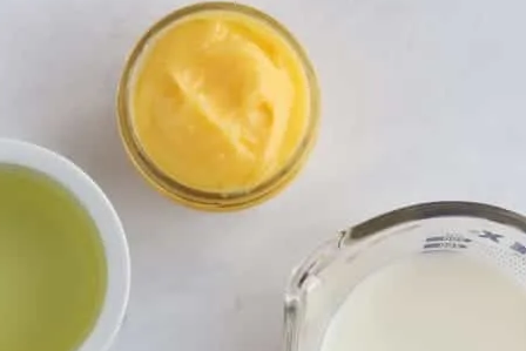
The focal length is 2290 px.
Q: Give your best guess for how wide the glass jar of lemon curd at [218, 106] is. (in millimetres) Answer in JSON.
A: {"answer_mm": 70}
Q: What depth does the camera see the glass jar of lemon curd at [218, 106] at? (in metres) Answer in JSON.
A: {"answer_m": 0.791}
